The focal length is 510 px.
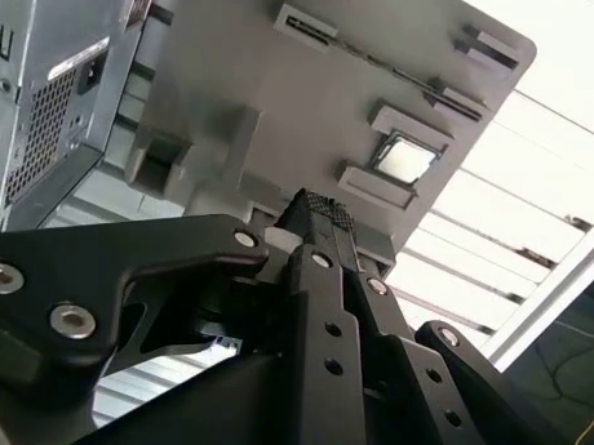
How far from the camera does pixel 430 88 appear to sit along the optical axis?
0.336 meters

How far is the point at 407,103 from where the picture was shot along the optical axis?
0.348m

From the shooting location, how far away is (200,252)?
10.4 cm

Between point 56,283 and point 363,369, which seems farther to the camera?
point 363,369

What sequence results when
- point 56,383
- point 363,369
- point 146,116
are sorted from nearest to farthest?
point 56,383 < point 363,369 < point 146,116

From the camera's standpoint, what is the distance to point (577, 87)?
0.352 metres

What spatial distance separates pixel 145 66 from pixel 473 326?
34.4 centimetres

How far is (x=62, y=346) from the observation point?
2.65 inches

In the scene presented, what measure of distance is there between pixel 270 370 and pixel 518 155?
0.338 m

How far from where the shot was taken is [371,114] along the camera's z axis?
0.352m

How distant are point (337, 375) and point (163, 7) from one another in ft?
1.007

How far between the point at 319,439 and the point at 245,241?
56mm

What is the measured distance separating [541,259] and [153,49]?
0.338 metres

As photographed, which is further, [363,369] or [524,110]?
[524,110]

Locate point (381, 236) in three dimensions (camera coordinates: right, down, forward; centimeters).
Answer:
(6.4, 1.1, 39.1)

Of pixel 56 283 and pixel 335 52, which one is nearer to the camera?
pixel 56 283

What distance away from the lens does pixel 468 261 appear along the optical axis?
42.0 cm

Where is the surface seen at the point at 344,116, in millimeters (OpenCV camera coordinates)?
(32, -72, 354)

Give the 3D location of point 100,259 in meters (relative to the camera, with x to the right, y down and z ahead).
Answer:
(-0.034, 0.007, 0.088)

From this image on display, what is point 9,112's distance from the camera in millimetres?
187

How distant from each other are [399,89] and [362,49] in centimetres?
3.6

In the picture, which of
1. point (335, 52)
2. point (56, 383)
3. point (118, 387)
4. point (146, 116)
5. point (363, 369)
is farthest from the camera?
point (118, 387)

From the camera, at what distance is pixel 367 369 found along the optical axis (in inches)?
4.30
